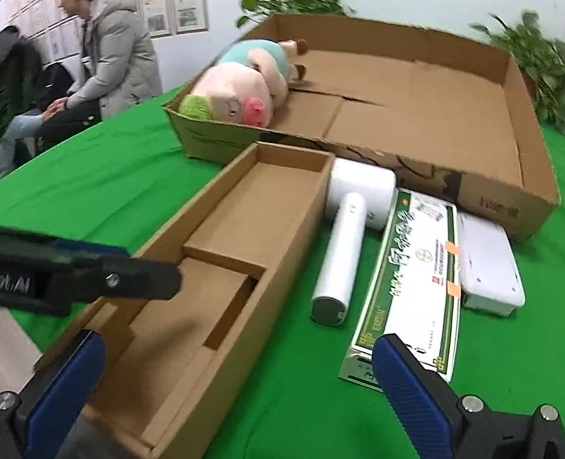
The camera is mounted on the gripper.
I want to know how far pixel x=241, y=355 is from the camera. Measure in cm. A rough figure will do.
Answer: 15 centimetres
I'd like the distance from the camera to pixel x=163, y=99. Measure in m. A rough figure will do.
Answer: 0.69 metres
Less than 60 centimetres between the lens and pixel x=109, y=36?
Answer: No
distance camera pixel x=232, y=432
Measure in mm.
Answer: 149 millimetres
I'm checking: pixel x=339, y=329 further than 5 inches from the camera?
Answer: Yes
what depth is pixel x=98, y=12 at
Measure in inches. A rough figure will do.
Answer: 38 inches
